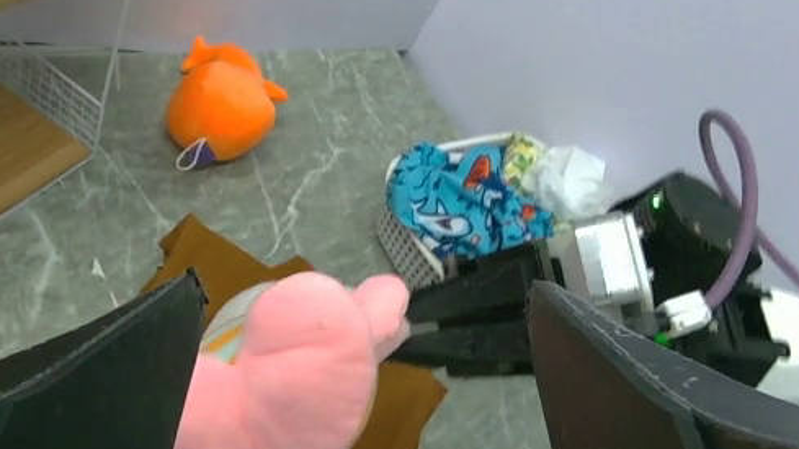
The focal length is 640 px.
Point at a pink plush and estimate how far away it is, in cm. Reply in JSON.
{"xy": [270, 417], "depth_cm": 23.3}
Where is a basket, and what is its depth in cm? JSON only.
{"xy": [415, 262], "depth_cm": 73.0}
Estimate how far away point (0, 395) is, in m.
0.079
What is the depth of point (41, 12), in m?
0.704
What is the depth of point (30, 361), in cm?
9.3
